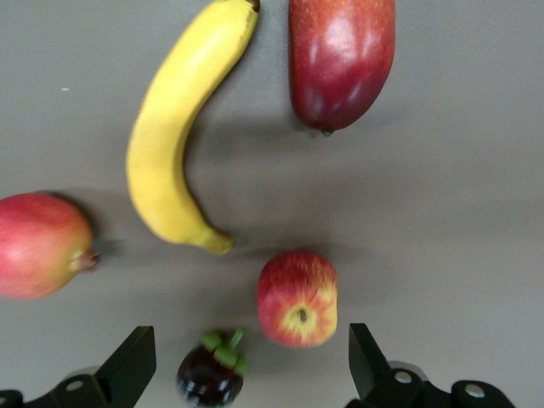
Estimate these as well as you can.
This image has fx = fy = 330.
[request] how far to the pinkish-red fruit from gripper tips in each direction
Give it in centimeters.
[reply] left 15.3, up 3.1, forward 6.4
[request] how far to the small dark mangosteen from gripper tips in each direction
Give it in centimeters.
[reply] left 4.7, down 9.8, forward 12.0
